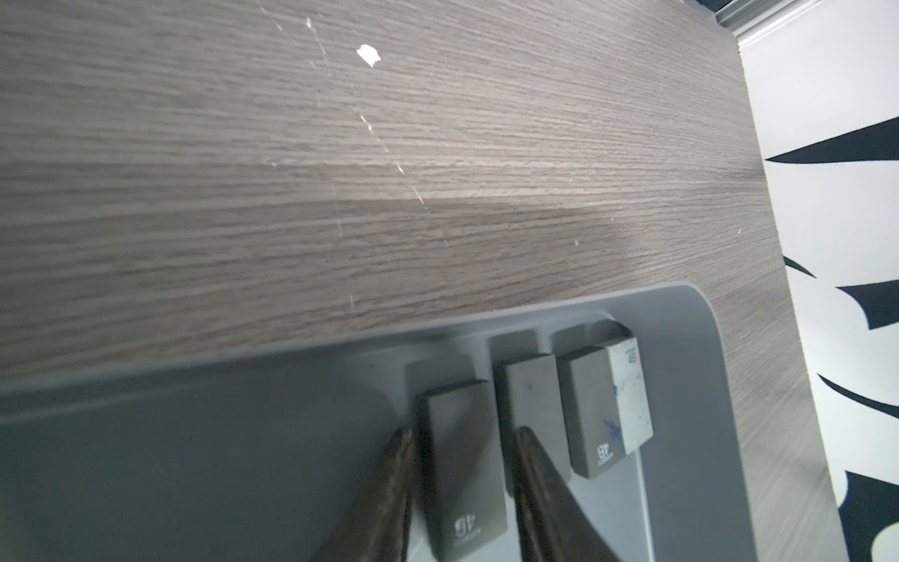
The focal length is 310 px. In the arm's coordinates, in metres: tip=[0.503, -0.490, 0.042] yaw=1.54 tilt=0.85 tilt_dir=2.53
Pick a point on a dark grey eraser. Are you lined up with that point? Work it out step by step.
Dark grey eraser: at (463, 467)
Spot straight below the gripper: (457, 447)
Gap right in the image ~ 0.000 m
Gap up in the image ~ -0.004 m
Image right, in the arm's axes = (cos(yaw), sin(yaw)) = (cos(1.54), sin(1.54)) = (0.031, 1.000)
Image up, in the arm's axes = (-sin(yaw), cos(yaw)) = (-1.000, 0.031)
Move = gap right * image right + gap up * image up = 0.000 * (0.031, 1.000) + (-0.004) * (-1.000, 0.031) = (0.004, 0.000) m
Target = tip + move = (0.503, -0.490) + (0.004, 0.000) = (0.507, -0.490) m
Length of the move = sqrt(0.004**2 + 0.000**2) = 0.004 m
Lined up (within 0.02 m)? 0.004 < 0.02, so yes
